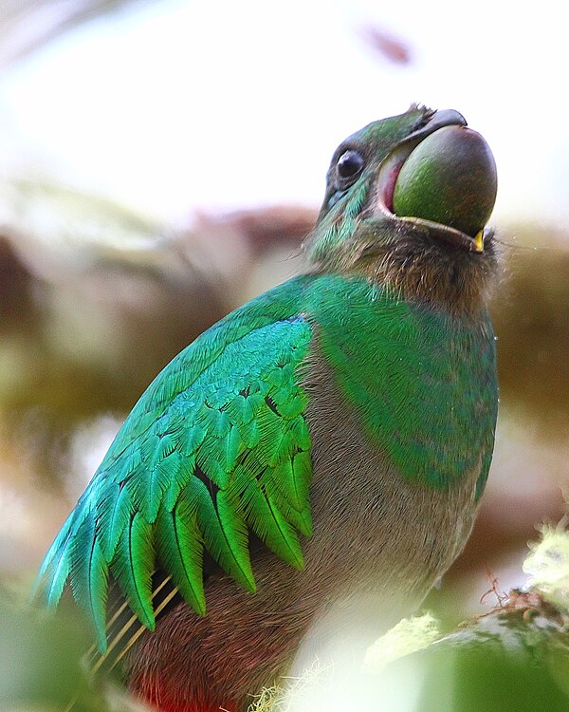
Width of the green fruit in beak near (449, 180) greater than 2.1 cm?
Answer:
Yes.
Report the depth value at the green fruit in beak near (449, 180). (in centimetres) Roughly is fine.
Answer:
38 cm.
